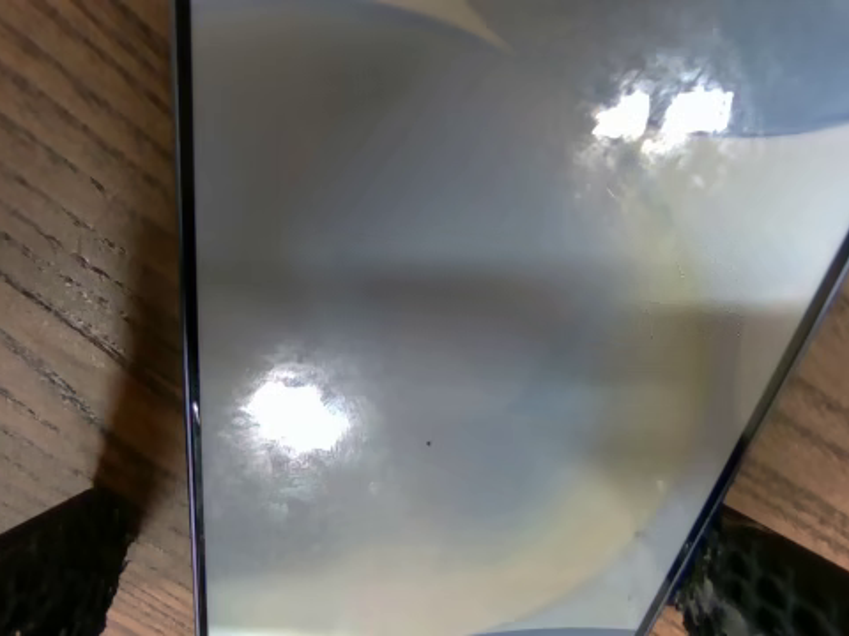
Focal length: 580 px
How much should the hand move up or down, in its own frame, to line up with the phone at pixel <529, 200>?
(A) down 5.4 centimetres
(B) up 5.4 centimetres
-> (B) up 5.4 centimetres
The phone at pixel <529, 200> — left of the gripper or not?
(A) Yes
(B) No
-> (B) No
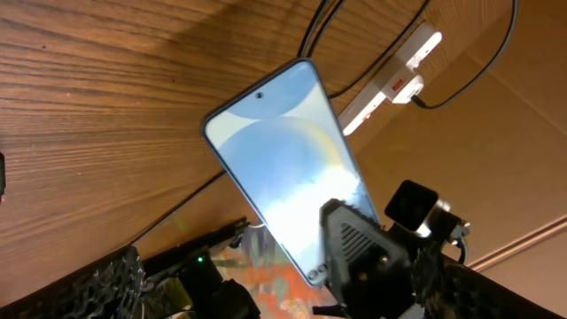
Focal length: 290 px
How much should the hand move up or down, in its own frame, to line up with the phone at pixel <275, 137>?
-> up 0.9 centimetres
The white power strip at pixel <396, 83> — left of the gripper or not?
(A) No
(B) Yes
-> (A) No
